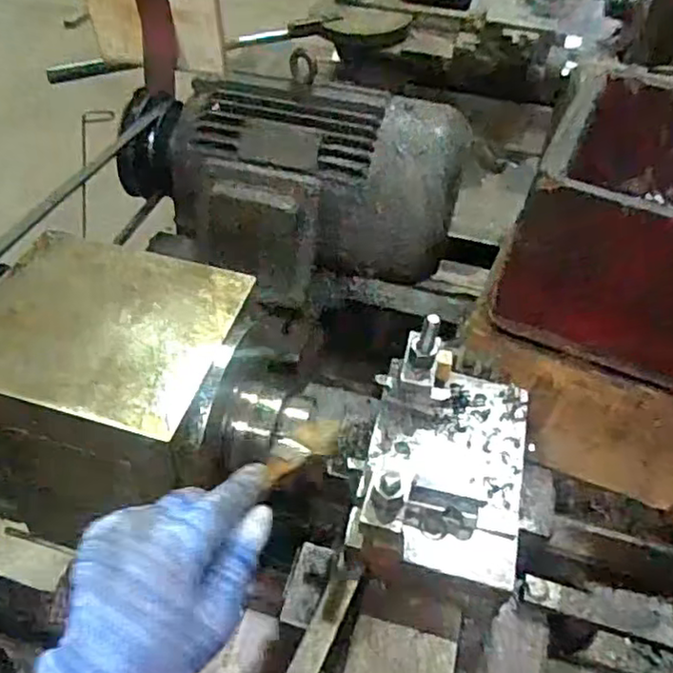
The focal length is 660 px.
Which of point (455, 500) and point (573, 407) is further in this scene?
point (573, 407)

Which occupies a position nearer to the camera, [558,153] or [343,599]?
[343,599]

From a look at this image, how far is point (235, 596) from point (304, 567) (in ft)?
0.638

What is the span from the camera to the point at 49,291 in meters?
0.445

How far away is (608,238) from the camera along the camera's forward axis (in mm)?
549

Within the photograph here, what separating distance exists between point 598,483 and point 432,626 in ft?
1.113

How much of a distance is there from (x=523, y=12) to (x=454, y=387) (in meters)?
0.837

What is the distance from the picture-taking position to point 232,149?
0.673 m

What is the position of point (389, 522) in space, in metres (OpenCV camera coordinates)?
(0.033, 0.118, 0.415)

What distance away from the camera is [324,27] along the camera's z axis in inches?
49.82

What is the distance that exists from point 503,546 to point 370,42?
1.103 meters

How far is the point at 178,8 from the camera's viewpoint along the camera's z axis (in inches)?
33.85

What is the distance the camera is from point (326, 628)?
16.41 inches

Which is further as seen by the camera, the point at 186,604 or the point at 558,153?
the point at 558,153

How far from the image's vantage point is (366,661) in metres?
0.426

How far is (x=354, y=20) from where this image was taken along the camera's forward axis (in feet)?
4.206

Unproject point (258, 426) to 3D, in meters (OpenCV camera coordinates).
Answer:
(-0.053, 0.061, 0.438)

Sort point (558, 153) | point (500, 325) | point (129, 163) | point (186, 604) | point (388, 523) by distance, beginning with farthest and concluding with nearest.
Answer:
point (129, 163)
point (500, 325)
point (558, 153)
point (388, 523)
point (186, 604)

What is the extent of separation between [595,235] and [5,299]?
45.3cm

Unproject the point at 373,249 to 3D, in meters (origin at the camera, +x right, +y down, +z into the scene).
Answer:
(0.036, -0.087, 0.683)

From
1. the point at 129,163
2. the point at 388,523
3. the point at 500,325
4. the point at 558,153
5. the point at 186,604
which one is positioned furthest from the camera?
the point at 129,163

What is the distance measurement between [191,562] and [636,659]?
391 millimetres

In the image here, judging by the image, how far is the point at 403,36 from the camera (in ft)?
4.241
